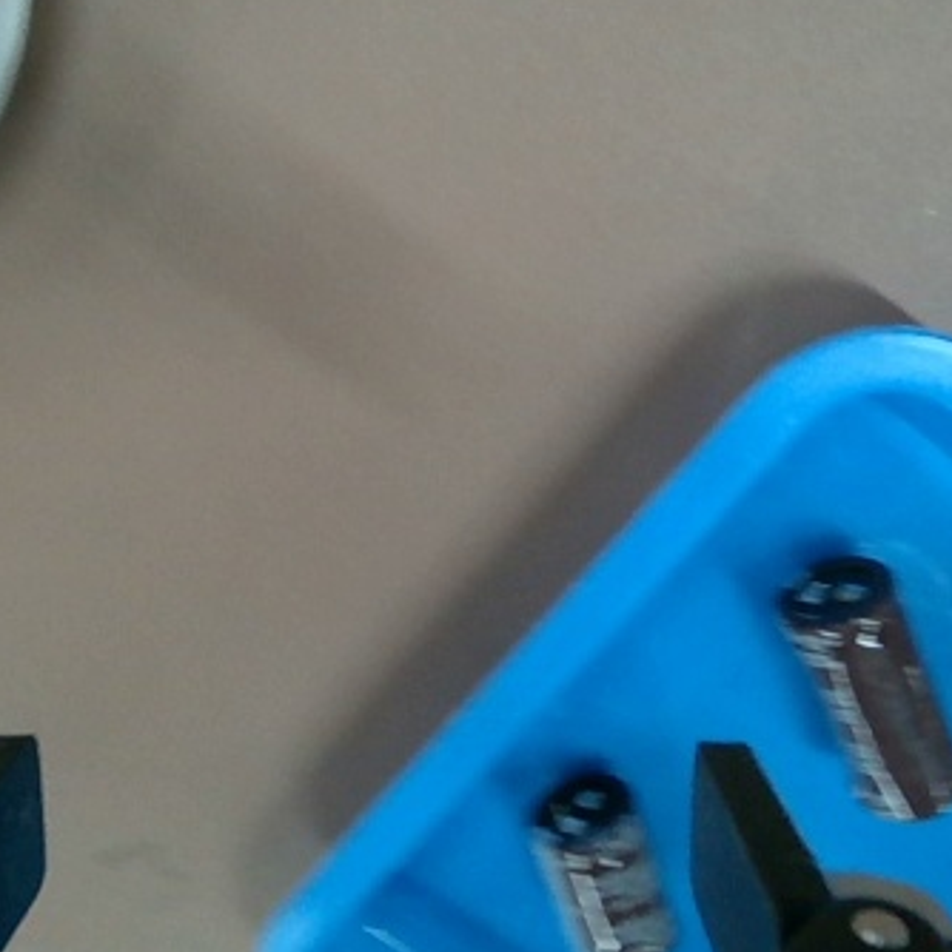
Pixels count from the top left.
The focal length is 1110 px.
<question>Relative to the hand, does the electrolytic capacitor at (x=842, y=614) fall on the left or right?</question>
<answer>Right.</answer>
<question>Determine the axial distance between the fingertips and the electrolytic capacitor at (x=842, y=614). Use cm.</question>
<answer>About 9.6 cm.</answer>
